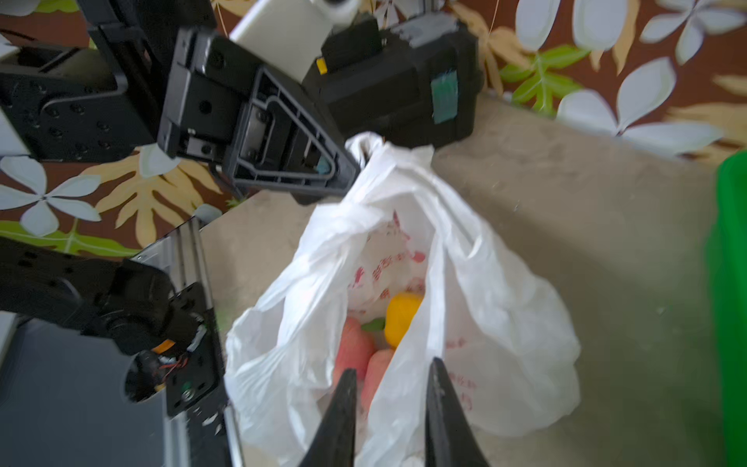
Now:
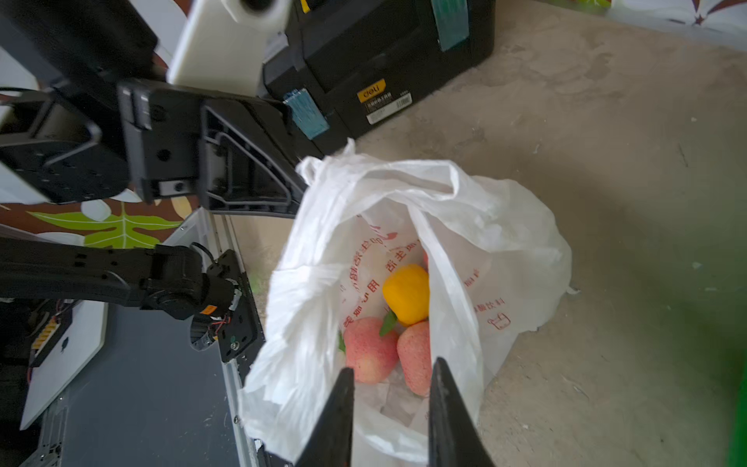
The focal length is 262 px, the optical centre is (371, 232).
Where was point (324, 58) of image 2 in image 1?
[337, 110]
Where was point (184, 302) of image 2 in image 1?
[141, 329]
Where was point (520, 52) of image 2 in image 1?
[494, 136]
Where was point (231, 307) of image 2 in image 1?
[190, 347]
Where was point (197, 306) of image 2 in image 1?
[153, 338]
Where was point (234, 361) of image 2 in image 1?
[183, 415]
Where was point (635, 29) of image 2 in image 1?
[578, 131]
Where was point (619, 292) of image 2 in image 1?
[604, 333]
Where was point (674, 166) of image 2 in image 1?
[627, 230]
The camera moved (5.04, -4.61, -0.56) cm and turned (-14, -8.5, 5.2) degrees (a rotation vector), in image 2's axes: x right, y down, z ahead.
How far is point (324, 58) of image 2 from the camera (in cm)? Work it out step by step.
In image 1: (337, 110)
Lens distortion: small, but non-square pixels can throw off triangulation
Depth ~ 38.2 cm
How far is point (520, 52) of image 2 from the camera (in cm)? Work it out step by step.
In image 1: (494, 136)
Lens distortion: small, but non-square pixels can throw off triangulation
Depth ~ 43.4 cm
